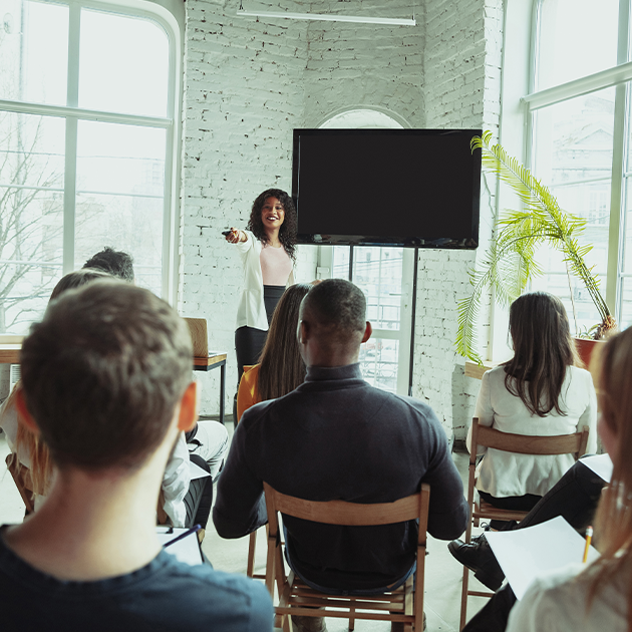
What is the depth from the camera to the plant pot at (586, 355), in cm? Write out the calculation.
Edges: (586, 338), (586, 369)
Actual span parallel to the image plane ≈ 16.2 cm
Span in the image = 369 - 338 = 31 px
Focal length ≈ 620 px
Depth = focal length × actual span / span in the image = 620 × 16.2 / 31 = 324.0 cm
